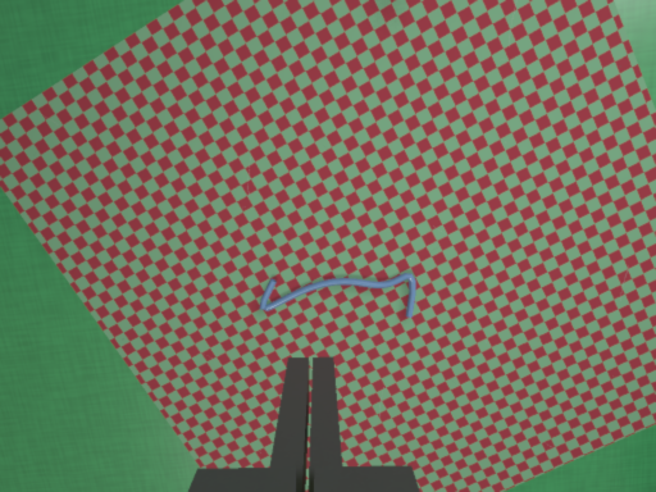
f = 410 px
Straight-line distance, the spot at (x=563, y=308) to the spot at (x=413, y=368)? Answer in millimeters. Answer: 115 mm.
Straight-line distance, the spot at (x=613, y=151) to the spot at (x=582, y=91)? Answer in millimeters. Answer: 45 mm.
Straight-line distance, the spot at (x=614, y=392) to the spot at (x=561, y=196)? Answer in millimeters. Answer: 155 mm.
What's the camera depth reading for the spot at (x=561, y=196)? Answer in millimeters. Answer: 277 mm.
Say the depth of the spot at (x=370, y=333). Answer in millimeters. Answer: 299 mm.
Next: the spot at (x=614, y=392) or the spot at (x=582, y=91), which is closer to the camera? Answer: The spot at (x=582, y=91).
